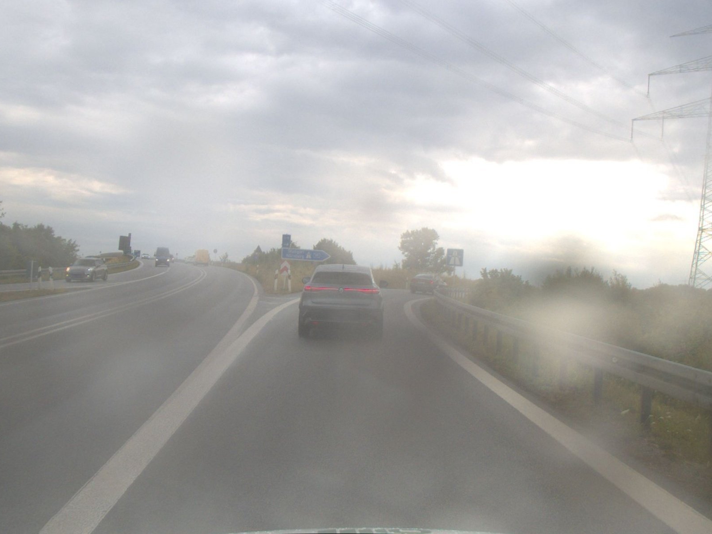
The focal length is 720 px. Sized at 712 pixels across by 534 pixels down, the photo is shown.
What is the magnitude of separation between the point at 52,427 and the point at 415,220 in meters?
31.0

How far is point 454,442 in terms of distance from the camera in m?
6.27

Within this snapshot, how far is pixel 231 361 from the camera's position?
10.9 meters

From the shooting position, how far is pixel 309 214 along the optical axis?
123 feet

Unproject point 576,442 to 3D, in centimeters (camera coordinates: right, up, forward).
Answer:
(197, -149, 648)

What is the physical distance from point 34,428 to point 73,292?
2657cm

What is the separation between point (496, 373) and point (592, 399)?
206 centimetres

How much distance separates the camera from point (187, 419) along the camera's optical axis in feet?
22.5

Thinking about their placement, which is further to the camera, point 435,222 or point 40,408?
point 435,222

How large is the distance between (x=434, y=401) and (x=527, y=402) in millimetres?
1116

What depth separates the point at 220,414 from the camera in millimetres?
7079

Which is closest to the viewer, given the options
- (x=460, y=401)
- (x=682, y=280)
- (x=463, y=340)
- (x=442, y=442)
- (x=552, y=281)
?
(x=442, y=442)

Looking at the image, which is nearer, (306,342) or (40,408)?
(40,408)

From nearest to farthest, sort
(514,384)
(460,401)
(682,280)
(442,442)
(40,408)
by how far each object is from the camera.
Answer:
(442,442), (682,280), (40,408), (460,401), (514,384)

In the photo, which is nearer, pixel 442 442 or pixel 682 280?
pixel 442 442

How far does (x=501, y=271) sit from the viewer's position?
36016 mm

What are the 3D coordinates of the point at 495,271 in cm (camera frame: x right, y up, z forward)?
(743, -24, 3840)

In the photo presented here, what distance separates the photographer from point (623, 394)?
9629 millimetres

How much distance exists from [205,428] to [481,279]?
3346 centimetres

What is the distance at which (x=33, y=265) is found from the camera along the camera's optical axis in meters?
29.5

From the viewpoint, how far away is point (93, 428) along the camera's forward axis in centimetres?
645

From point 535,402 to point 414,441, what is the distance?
2.61m

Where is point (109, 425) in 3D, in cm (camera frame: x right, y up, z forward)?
(-226, -138, 653)
